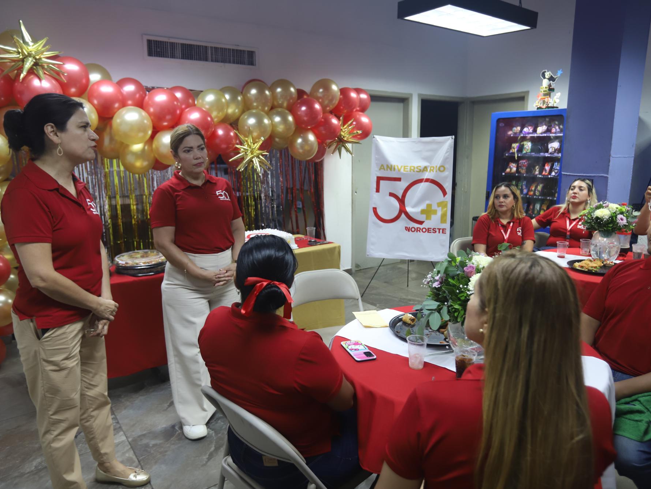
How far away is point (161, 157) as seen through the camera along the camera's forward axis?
10.9ft

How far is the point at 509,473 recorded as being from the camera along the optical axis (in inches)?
32.3

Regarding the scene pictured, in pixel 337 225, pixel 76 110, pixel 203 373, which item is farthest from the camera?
pixel 337 225

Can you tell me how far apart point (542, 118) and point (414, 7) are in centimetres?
300

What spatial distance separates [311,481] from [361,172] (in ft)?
14.9

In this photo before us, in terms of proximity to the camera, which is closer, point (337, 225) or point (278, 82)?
point (278, 82)

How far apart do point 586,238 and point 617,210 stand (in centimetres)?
80

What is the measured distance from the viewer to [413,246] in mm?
3648

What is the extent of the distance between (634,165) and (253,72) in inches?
175

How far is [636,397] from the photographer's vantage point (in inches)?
66.7

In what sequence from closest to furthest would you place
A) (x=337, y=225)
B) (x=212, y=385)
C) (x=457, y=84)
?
(x=212, y=385) → (x=337, y=225) → (x=457, y=84)

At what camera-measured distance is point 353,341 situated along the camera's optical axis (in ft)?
5.89

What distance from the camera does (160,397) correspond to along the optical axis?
115 inches

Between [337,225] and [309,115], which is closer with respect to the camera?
[309,115]

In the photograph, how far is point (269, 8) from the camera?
179 inches

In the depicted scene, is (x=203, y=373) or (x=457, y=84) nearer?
(x=203, y=373)

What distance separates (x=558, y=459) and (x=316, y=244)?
3059mm

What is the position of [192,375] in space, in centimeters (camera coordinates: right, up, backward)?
(-74, -73, -252)

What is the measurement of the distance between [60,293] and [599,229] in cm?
296

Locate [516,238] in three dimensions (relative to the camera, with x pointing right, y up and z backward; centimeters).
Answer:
(152, 4, -357)

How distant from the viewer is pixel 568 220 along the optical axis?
3.82 m

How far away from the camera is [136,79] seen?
3758 mm

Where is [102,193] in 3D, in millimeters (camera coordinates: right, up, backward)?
(-1875, 428, -3808)
